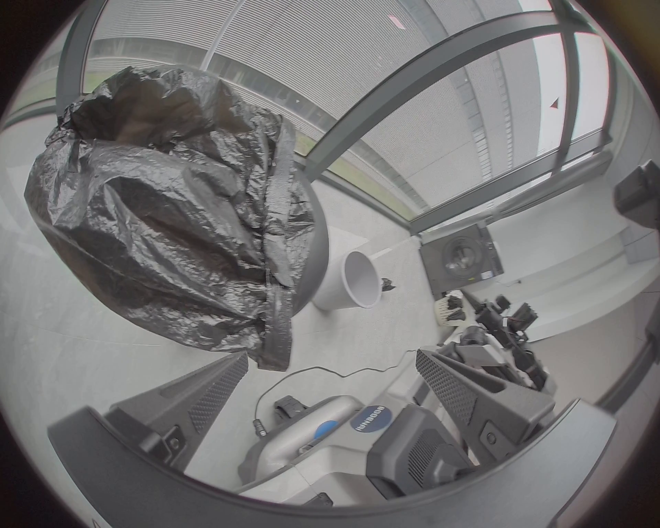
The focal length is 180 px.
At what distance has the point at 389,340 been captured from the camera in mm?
1006

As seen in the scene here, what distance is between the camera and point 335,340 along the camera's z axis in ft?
2.511

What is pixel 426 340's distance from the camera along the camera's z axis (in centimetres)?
131.7

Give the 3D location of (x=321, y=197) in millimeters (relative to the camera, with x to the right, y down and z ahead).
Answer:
(-52, -406, 1048)

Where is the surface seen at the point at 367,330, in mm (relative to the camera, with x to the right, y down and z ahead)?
(198, 357, 913)

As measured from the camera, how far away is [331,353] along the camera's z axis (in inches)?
28.60

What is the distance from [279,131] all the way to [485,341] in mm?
649

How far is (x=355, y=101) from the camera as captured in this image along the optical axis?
642 mm

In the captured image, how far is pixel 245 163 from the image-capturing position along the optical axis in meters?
0.171

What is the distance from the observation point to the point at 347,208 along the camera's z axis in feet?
3.940

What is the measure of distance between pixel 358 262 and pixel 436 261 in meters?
1.397

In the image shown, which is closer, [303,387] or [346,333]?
[303,387]

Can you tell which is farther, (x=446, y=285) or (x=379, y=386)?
(x=446, y=285)

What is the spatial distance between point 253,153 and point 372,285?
23.60 inches

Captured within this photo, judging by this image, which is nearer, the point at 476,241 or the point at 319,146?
the point at 319,146

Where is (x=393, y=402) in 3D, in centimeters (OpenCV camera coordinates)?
(12.6, 27.6, 29.0)

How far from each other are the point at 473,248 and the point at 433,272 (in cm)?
47.6

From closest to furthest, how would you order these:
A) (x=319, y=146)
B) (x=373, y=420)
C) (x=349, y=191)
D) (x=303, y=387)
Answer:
1. (x=373, y=420)
2. (x=303, y=387)
3. (x=319, y=146)
4. (x=349, y=191)

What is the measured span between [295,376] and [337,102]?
3.832 ft

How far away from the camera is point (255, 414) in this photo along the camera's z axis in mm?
442

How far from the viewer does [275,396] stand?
0.503 metres

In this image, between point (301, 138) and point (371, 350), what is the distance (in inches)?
46.92

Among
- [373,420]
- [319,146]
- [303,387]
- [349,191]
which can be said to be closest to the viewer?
[373,420]
